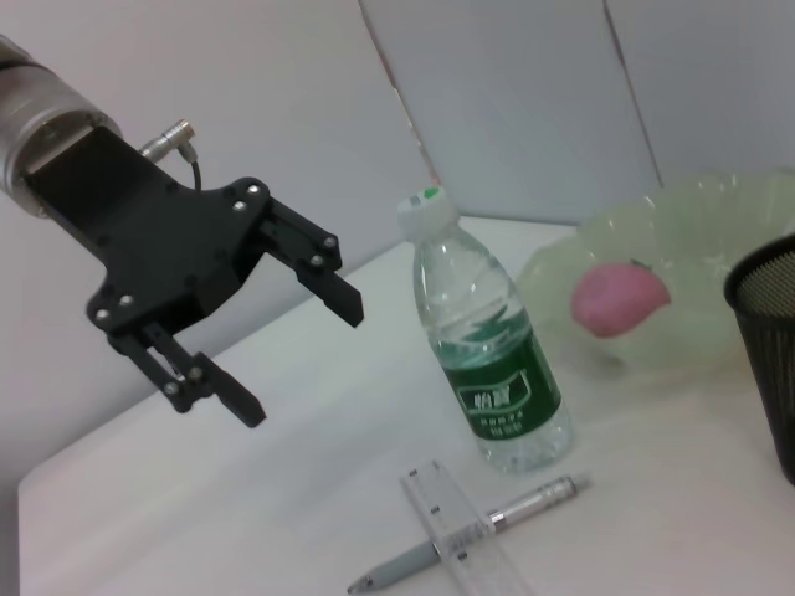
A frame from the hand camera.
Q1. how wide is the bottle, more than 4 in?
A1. no

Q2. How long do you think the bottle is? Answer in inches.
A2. 7.1

